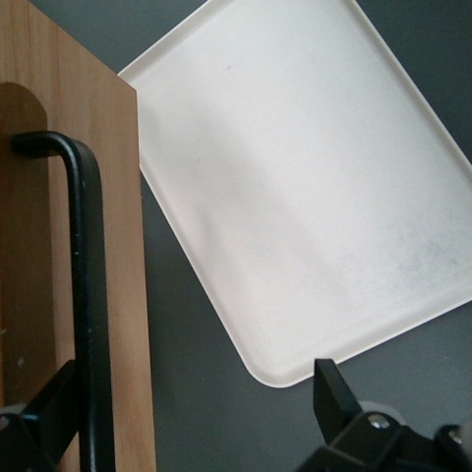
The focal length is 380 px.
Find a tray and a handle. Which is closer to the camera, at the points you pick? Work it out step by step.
Tray: at (333, 221), depth ≈ 36.4 cm
Handle: at (89, 302), depth ≈ 13.2 cm
Comparison: 13.2 < 36.4
Answer: handle
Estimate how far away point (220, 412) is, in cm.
39.9
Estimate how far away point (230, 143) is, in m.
0.395
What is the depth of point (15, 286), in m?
0.142
